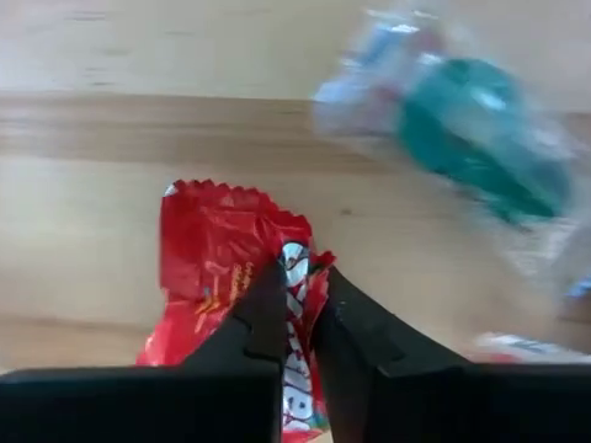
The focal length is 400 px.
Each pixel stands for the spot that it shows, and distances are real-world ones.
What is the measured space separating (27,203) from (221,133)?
6.7 cm

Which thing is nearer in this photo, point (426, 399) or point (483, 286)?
point (426, 399)

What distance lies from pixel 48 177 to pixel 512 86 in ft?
0.41

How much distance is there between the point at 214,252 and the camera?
111 mm

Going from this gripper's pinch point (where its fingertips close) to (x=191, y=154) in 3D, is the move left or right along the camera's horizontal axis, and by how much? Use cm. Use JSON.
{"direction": "left", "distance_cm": 3.2}

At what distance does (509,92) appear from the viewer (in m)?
0.09

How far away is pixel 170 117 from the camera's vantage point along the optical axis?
10.5 cm

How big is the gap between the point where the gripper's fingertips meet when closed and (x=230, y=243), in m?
0.03

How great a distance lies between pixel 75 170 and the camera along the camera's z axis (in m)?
0.11

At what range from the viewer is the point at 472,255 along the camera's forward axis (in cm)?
10.9

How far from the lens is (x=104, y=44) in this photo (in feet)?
0.33

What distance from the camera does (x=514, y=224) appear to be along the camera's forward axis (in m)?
0.10

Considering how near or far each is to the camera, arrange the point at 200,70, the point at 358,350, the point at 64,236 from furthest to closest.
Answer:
the point at 64,236
the point at 200,70
the point at 358,350

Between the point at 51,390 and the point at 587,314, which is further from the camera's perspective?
the point at 587,314

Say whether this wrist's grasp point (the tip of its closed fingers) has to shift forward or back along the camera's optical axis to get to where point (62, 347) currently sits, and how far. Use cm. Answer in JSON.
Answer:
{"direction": "forward", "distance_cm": 2.7}

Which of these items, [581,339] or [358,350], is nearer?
[358,350]

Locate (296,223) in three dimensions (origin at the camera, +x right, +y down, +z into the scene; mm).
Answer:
(0, 0, 108)

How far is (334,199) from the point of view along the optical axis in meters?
0.11

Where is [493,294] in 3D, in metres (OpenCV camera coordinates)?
(0.053, 0.020, 0.112)

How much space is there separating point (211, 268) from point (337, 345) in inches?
1.92

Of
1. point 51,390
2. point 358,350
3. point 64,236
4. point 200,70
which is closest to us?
point 51,390

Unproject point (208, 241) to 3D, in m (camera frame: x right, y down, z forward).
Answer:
(-0.024, 0.006, 0.110)

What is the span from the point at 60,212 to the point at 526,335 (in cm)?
14.0

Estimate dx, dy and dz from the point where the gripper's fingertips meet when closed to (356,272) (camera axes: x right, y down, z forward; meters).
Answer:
(0.013, -0.004, 0.004)

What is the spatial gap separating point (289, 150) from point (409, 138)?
0.03 meters

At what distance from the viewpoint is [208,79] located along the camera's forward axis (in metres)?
0.10

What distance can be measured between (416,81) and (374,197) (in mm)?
30
